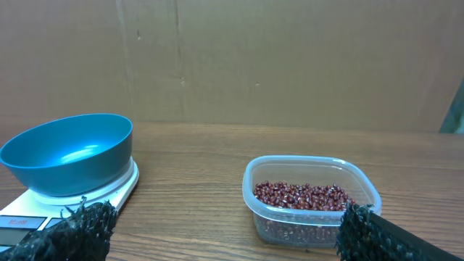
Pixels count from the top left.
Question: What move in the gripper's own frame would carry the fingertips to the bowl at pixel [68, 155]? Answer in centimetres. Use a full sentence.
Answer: Using the gripper's own axes, the move from the fingertips to the bowl at pixel [68, 155] is 28 centimetres left, 14 centimetres down and 27 centimetres forward.

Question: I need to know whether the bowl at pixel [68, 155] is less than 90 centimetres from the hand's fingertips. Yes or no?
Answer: Yes

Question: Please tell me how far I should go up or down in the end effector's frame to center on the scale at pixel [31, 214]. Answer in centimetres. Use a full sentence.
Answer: The gripper's vertical error to the scale at pixel [31, 214], expressed in its own frame, is 16 centimetres down.

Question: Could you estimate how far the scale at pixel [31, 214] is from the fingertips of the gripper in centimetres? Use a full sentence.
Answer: The distance from the fingertips to the scale is 35 centimetres.

